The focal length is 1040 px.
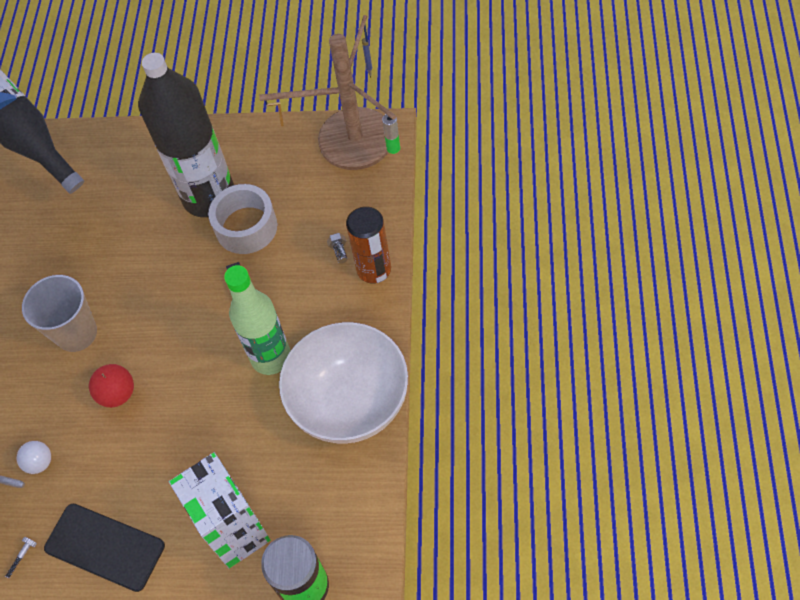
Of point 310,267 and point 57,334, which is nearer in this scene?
point 57,334

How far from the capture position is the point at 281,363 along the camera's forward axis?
4.878 feet

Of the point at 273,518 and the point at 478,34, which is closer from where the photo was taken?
the point at 273,518

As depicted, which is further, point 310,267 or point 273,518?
point 310,267

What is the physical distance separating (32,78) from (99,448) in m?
1.49

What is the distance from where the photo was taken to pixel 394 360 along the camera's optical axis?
1452 millimetres

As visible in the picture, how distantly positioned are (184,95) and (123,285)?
0.33m

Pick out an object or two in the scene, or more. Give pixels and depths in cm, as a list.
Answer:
- bottle [32,136]: 154.8 cm
- bolt [338,246]: 157.5 cm

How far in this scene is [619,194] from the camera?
2.32 metres

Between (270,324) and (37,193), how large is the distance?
55.2cm

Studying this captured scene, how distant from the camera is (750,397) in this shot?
2.07 meters

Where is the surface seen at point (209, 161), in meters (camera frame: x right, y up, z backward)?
(-0.282, 0.205, -1.542)

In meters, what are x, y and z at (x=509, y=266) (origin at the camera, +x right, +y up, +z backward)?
(0.237, 0.072, -2.255)

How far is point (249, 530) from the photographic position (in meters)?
1.31

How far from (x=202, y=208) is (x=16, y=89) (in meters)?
0.32

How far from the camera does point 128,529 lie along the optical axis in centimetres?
139.5

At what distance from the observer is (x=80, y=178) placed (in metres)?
1.57

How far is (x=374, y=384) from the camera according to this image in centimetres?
147.4
